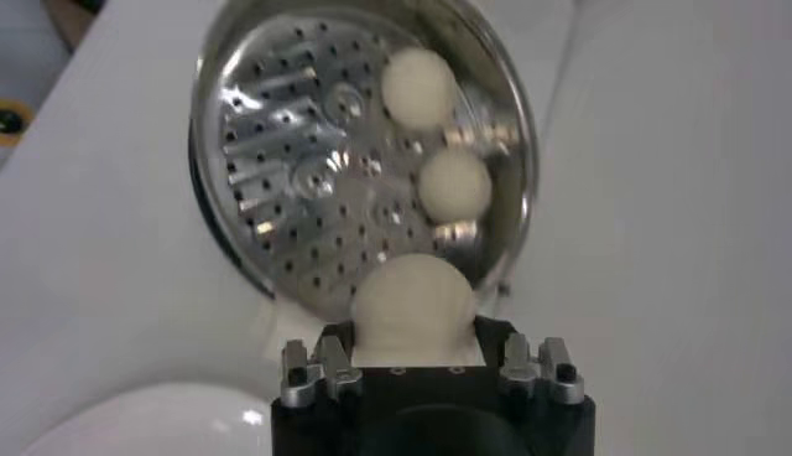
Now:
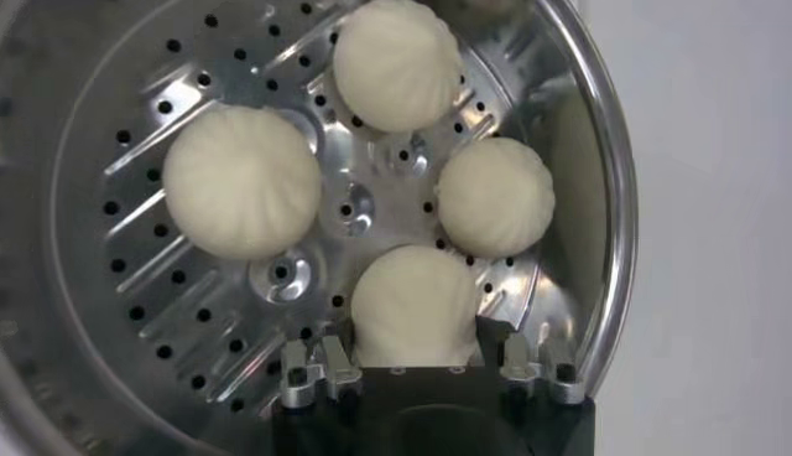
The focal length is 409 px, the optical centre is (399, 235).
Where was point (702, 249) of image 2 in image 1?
[583, 284]
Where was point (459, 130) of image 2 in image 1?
[444, 142]
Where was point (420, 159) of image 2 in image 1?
[417, 146]
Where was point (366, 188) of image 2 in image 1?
[379, 153]
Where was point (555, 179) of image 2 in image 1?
[493, 185]
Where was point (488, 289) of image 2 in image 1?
[435, 240]
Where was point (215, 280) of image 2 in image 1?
[280, 168]
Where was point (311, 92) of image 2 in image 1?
[365, 86]
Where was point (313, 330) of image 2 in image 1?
[324, 223]
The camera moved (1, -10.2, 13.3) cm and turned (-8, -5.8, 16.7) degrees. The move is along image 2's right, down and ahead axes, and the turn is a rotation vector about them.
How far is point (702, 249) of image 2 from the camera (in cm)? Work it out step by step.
Match in image 1: (583, 284)
Lens distortion: small
Without the rotation = (583, 284) rotated by (8, 5.8, -16.7) degrees = (634, 164)
Parallax in y = 164 − 249 = -85 px
Pixels from centre = 164 − 235 = -71 px
Depth = (focal length × move down − pixels from centre × move ahead) ÷ parallax = (409 × (-10.2) − (-71) × 13.3) ÷ (-85) = (-4171.8 − (-944.3)) ÷ (-85) = -3227.5 ÷ (-85) = 38.0 cm
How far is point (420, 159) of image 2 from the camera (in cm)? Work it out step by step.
Match in image 1: (417, 146)
Lens distortion: small
Without the rotation = (417, 146) rotated by (8, 5.8, -16.7) degrees = (424, 76)
Parallax in y = 76 − 159 = -83 px
Pixels from centre = 76 − 235 = -159 px
Depth = (focal length × move down − pixels from centre × move ahead) ÷ parallax = (409 × (-10.2) − (-159) × 13.3) ÷ (-83) = (-4171.8 − (-2114.7)) ÷ (-83) = -2057.1 ÷ (-83) = 24.8 cm
